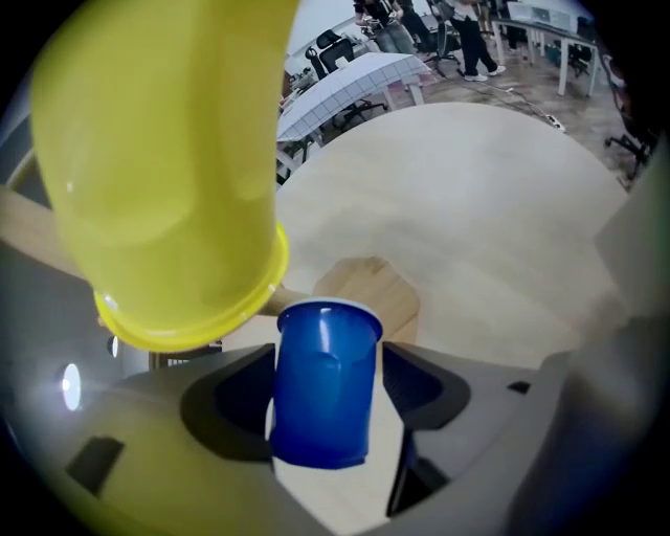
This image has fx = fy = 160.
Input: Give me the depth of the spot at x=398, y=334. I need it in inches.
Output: 6.3
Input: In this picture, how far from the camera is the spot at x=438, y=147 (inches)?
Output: 7.5
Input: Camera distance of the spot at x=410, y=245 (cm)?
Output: 18.4
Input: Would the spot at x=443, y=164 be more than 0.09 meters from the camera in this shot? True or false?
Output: True
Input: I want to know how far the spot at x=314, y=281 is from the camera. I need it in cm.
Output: 25.3
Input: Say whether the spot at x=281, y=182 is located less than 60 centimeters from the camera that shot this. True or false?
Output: False
